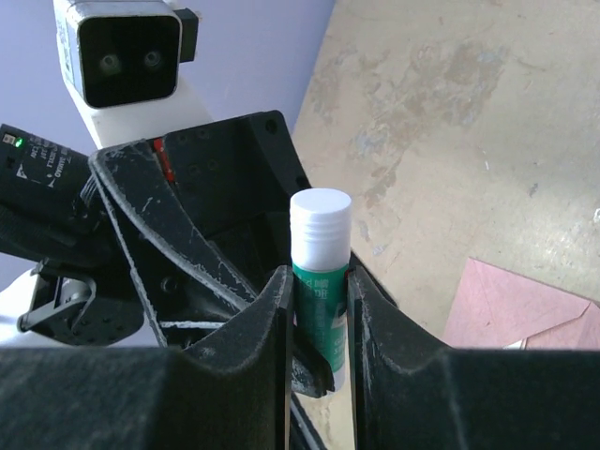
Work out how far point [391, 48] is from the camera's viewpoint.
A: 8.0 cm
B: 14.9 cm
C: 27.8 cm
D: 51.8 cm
D
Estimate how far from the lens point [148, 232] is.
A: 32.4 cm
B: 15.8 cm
B
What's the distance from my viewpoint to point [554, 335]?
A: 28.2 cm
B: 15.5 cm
A
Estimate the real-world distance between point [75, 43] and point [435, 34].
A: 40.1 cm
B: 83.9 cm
A
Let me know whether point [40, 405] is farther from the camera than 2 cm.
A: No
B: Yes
B
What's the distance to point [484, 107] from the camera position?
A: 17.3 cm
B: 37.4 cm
B
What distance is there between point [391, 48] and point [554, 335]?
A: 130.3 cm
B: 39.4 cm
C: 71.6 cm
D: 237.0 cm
B
